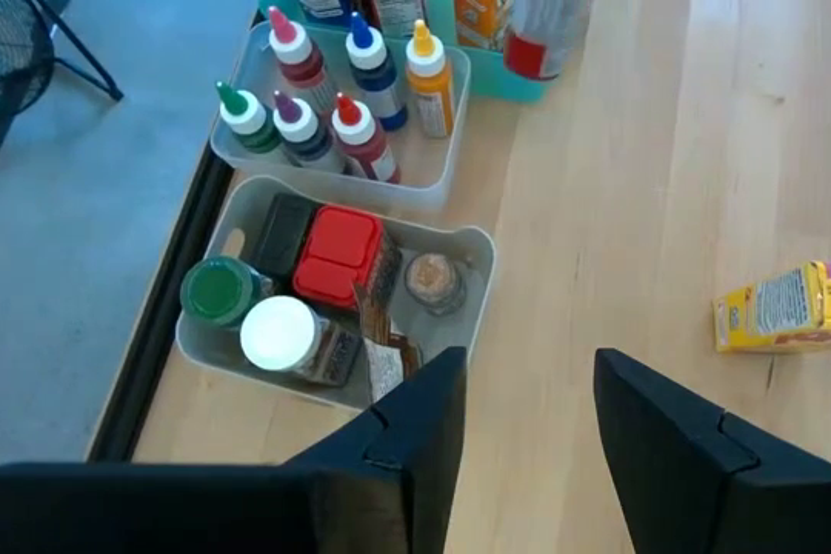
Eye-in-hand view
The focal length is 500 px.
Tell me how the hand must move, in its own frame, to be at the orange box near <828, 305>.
right by 0.185 m, down by 0.052 m, forward by 0.162 m

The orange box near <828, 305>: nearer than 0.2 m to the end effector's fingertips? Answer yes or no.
no

